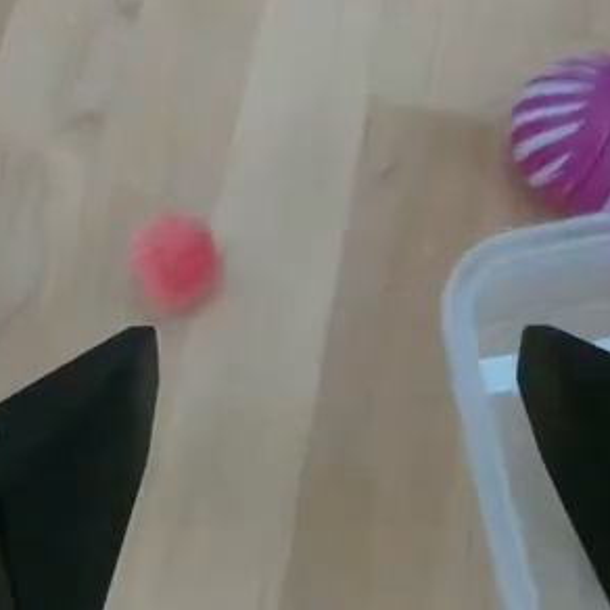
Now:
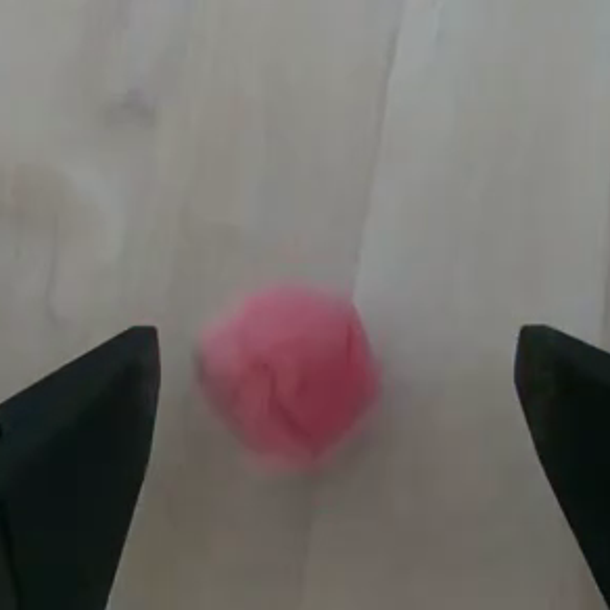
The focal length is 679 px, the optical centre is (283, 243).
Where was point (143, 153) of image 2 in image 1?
[93, 146]
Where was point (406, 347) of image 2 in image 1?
[239, 256]
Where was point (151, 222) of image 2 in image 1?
[98, 185]
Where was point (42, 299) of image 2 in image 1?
[33, 227]
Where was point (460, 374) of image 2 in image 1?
[267, 270]
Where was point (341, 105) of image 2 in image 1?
[209, 123]
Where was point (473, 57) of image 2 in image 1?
[285, 98]
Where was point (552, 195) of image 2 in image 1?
[323, 176]
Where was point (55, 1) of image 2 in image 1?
[39, 52]
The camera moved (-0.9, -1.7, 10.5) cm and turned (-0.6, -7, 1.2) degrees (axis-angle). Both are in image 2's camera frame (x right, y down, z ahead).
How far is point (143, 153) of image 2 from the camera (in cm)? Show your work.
Match in image 1: (93, 146)
Lens distortion: small
Without the rotation = (93, 146) rotated by (0.6, 7, -1.2) degrees = (178, 144)
Parallax in x = 178 - 143 = 35 px
Pixels from centre = 178 - 283 = -105 px
Depth = (focal length * move right - pixels from centre * move ahead) / parallax = (679 * (-0.9) - (-105) * 10.5) / 35 = (-611.1 - (-1102.5)) / 35 = 491.4 / 35 = 14.0 cm
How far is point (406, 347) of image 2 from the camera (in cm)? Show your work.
Match in image 1: (239, 256)
Lens distortion: small
Without the rotation = (239, 256) rotated by (0.6, 7, -1.2) degrees = (322, 249)
Parallax in y = 249 - 347 = -98 px
Pixels from centre = 249 - 243 = 6 px
Depth = (focal length * move down - pixels from centre * move ahead) / parallax = (679 * (-1.7) - 6 * 10.5) / (-98) = (-1154.3 - 63) / (-98) = -1217.3 / (-98) = 12.4 cm
